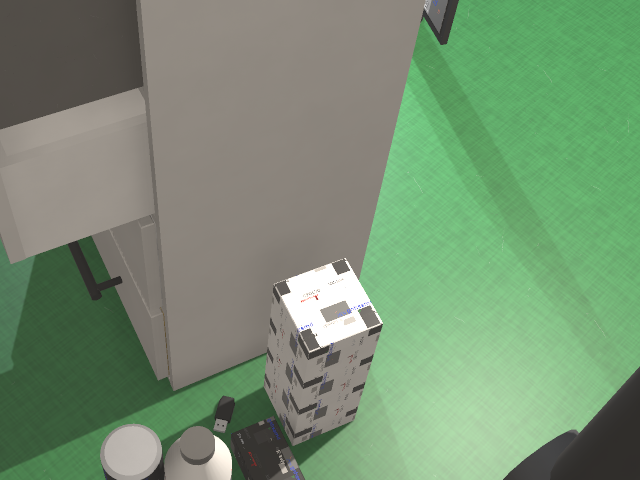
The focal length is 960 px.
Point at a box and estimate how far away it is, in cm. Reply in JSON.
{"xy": [319, 349], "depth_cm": 81.6}
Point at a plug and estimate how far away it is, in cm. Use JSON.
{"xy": [224, 413], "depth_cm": 99.0}
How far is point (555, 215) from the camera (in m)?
1.185
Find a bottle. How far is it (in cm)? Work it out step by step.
Location: (198, 457)
Edges: (167, 453), (229, 453)
Apparent size = 229 − 167 = 62 px
Real size ≈ 5.4 cm
Distance = focal length × real size / apparent size = 960 × 5.4 / 62 = 83.6 cm
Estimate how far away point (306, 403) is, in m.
0.905
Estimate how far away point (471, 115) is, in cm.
126.5
